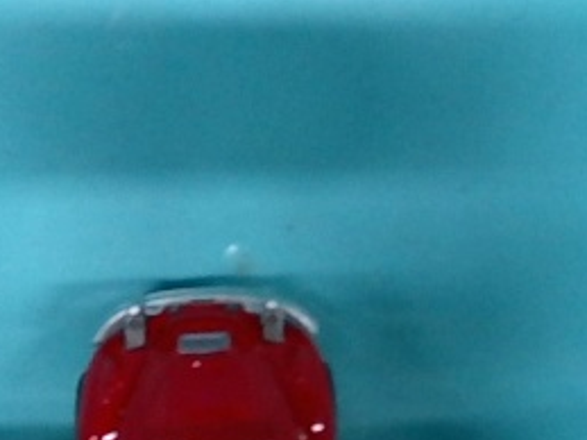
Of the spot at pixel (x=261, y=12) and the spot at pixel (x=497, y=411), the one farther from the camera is the spot at pixel (x=497, y=411).
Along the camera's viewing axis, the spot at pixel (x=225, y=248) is 17.2 cm out.
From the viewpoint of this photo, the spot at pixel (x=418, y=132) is 17.0 cm away.
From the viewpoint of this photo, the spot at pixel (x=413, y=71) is 16.6 cm away.
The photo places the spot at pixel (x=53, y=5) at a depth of 15.5 cm.
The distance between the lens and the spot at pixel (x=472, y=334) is 18.4 cm.
